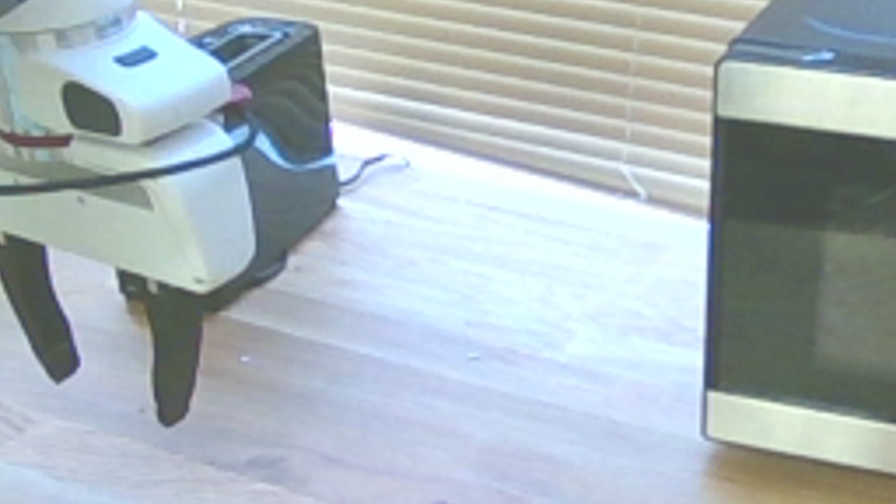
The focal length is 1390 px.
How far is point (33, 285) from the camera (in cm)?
73.6
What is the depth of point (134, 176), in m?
0.65
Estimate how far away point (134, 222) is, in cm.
66.0
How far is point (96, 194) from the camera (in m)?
0.67
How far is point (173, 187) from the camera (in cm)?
62.8
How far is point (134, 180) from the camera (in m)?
0.65
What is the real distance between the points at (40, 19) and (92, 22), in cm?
2.2
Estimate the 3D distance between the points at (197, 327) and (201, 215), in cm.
9.5
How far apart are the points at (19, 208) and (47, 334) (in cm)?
8.5
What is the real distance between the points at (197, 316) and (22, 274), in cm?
10.3
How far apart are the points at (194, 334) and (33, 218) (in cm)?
9.6
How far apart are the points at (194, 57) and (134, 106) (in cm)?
5.3
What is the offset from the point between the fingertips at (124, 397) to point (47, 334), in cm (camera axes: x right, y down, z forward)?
-3.9, -3.4, -0.7
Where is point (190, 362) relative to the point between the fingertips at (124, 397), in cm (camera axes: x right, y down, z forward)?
4.9, -1.9, -3.8
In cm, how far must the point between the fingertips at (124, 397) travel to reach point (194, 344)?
7.2
